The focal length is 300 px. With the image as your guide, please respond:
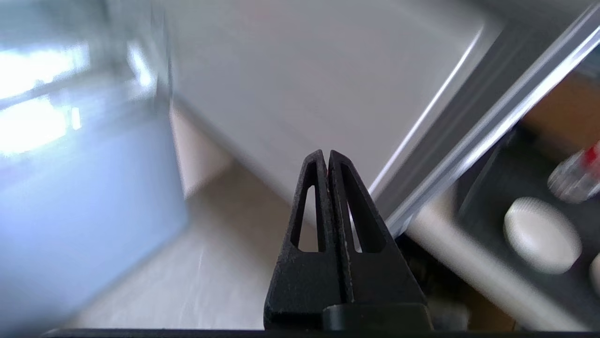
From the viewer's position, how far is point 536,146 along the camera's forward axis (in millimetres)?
577

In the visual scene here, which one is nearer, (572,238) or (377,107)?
(377,107)

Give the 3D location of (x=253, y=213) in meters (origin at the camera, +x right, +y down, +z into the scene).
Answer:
(-0.199, 0.180, 1.275)

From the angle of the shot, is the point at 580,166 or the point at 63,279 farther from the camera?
the point at 63,279

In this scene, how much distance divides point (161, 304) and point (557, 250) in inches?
43.14

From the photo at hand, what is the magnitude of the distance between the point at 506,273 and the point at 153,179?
84.3cm

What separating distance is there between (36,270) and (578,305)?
1049 mm

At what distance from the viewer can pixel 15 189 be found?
1.833ft

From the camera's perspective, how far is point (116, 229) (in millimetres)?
858

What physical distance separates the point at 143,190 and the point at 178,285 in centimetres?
41.4

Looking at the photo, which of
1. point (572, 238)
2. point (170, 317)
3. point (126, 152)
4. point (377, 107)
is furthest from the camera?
point (170, 317)

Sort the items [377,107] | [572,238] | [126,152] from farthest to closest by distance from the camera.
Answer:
[126,152], [572,238], [377,107]

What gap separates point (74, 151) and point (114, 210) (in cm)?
24.8

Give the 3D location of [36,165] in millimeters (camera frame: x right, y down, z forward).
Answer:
(-501, -10, 564)

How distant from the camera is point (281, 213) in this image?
129.7 cm

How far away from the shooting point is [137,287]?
1.04 metres

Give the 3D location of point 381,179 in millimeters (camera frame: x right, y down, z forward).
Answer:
(95, 10, 355)

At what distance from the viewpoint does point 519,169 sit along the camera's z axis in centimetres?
52.9

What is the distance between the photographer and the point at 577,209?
492 mm

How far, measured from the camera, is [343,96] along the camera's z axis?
308mm

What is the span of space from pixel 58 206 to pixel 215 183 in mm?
685

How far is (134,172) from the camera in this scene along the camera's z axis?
783 millimetres
